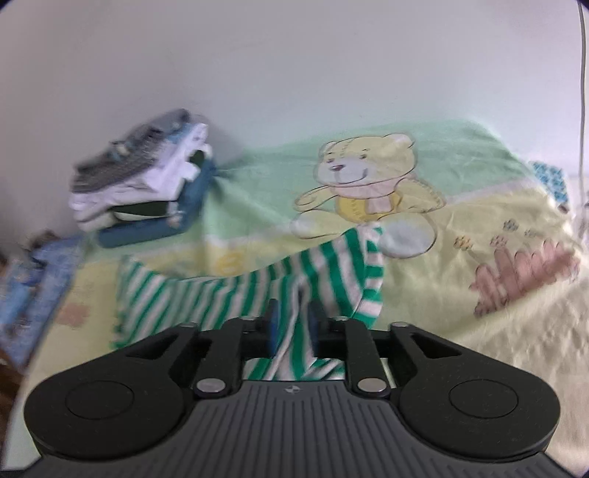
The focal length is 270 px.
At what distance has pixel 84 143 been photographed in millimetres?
490

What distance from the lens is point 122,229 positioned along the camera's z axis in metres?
0.41

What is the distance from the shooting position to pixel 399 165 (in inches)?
13.41

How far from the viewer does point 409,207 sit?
27.9 cm

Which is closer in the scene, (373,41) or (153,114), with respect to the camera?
(373,41)

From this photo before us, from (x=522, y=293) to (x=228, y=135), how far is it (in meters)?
0.50

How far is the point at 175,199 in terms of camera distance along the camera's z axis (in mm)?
370

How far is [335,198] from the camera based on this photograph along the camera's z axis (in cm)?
33.5

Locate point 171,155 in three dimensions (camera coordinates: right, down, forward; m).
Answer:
(-0.188, -0.130, 0.371)

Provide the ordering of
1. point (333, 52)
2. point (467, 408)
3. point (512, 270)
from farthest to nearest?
point (333, 52) > point (512, 270) > point (467, 408)

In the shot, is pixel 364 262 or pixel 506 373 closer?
pixel 506 373

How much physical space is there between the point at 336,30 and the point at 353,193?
0.857 feet

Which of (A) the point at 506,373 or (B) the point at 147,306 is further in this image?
(B) the point at 147,306

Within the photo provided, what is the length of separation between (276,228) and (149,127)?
0.785ft

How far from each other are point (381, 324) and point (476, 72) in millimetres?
433

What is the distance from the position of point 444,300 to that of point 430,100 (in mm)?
353

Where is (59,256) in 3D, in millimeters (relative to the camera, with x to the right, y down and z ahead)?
(-681, 44, 572)

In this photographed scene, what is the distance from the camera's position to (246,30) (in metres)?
0.34

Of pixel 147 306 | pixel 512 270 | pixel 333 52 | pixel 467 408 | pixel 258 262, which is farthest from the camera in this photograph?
pixel 333 52

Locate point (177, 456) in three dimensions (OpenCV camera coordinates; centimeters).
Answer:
(-2.1, 3.7, 3.3)

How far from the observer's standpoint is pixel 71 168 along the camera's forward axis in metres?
0.55

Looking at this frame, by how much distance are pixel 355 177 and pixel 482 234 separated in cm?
18.3

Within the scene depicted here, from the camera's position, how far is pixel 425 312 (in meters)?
0.19
